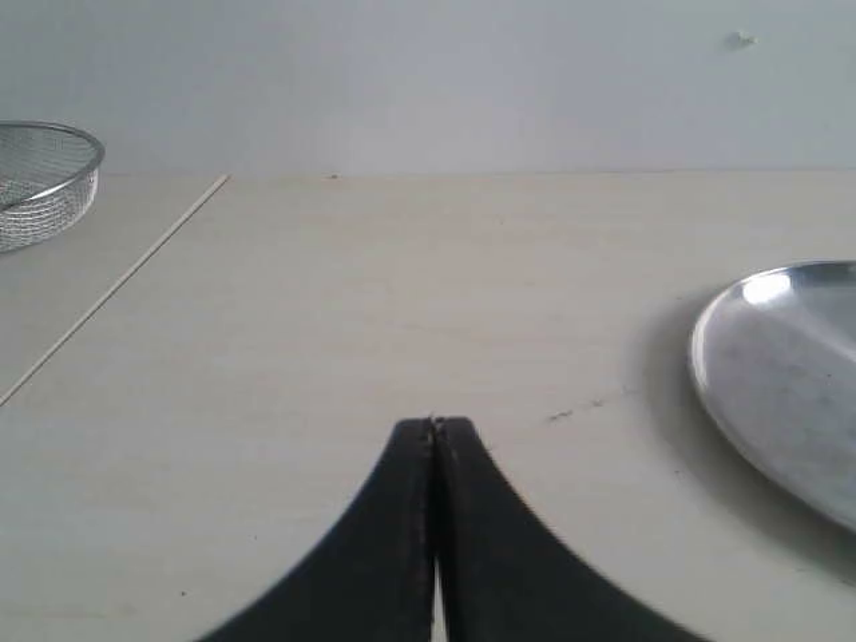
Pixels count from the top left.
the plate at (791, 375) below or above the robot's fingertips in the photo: Above.
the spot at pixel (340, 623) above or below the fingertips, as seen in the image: Below.
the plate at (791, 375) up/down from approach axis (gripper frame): Down 11.4 centimetres.
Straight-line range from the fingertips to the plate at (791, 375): 35.1 centimetres.
